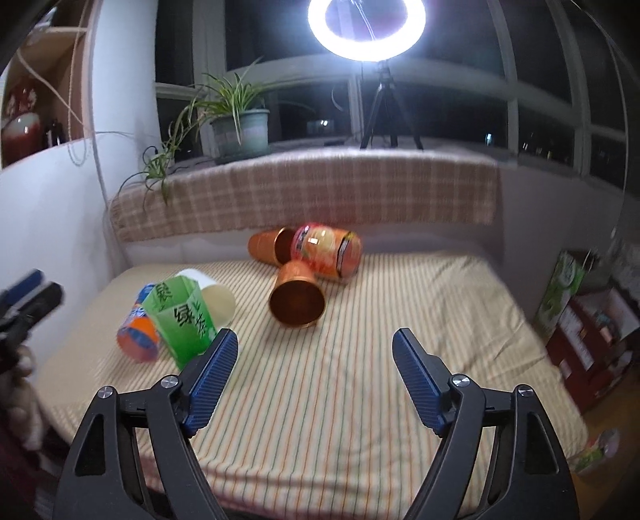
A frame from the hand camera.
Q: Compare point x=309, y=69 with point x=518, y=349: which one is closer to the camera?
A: point x=518, y=349
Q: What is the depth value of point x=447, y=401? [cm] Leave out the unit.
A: 6.4
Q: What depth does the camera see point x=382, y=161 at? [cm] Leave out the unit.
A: 39.2
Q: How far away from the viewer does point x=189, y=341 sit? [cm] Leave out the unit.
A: 20.1
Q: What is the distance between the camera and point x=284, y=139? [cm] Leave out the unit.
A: 110.3
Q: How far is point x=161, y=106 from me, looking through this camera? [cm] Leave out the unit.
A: 66.6
